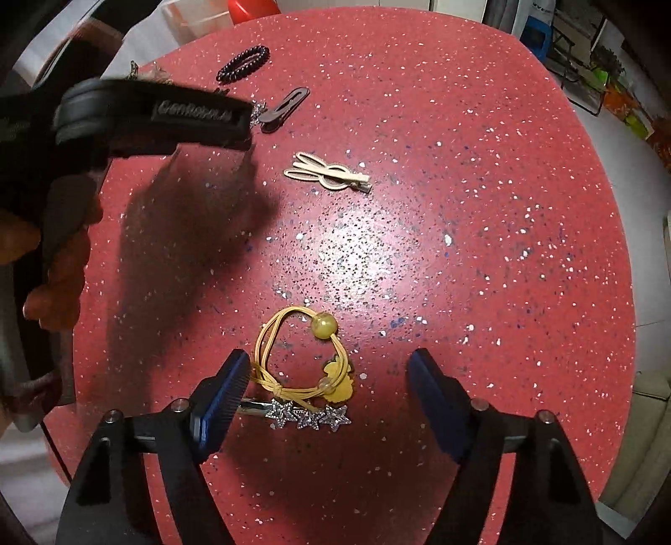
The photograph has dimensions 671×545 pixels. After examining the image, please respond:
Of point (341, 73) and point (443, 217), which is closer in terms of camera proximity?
point (443, 217)

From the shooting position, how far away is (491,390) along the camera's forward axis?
0.394 ft

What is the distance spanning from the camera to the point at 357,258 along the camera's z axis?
5.56 inches

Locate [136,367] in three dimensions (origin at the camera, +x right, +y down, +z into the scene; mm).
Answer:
(-144, 60, 148)

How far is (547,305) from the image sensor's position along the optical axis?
12.2 centimetres

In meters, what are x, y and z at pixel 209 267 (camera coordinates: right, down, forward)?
(-0.075, -0.013, 0.151)

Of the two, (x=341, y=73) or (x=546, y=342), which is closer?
(x=546, y=342)

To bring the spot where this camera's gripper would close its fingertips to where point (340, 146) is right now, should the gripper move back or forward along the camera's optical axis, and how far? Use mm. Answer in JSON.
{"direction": "forward", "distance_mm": 26}

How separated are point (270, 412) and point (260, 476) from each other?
53 millimetres

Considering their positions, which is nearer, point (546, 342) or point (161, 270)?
point (546, 342)

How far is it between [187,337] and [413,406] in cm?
14.2

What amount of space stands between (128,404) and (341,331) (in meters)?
0.180

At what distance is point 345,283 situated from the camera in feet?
0.459

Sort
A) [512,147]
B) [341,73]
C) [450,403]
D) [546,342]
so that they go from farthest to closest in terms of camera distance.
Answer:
1. [341,73]
2. [512,147]
3. [546,342]
4. [450,403]

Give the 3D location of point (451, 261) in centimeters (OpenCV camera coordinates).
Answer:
(7.0, -1.4, 13.5)

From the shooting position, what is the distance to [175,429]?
0.197 feet

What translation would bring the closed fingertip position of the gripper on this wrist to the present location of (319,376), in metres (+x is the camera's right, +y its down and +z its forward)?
(-0.006, 0.011, 0.004)

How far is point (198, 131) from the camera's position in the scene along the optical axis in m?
0.079

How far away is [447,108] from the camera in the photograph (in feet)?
0.501

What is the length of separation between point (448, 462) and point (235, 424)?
13.1cm

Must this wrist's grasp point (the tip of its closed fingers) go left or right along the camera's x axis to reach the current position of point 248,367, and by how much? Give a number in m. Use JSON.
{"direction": "left", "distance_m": 0.038}

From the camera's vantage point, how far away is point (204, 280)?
5.92 inches

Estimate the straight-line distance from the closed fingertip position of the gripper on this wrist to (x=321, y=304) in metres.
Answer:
0.030

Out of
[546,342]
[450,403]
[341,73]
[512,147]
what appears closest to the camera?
[450,403]

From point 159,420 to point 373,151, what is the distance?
7.08 inches

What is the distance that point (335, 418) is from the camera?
4.87 inches

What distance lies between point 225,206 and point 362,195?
0.090m
